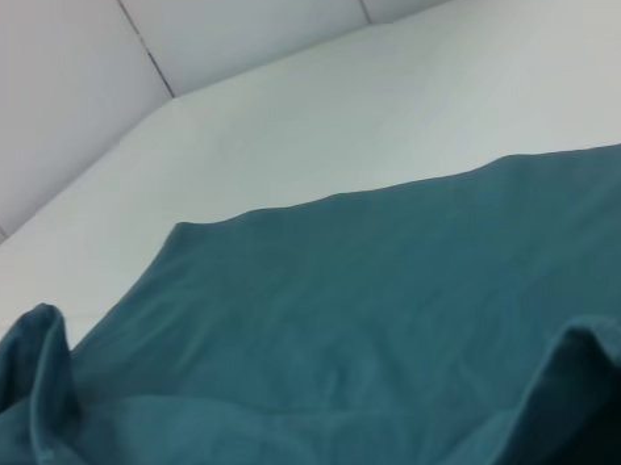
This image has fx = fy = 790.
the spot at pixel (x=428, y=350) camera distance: 41.2 centimetres
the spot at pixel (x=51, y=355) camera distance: 50.3 centimetres
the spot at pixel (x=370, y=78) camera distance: 89.1 centimetres
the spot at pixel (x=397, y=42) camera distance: 96.2 centimetres
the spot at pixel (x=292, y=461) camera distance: 38.5 centimetres
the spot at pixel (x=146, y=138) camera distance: 116.7 centimetres
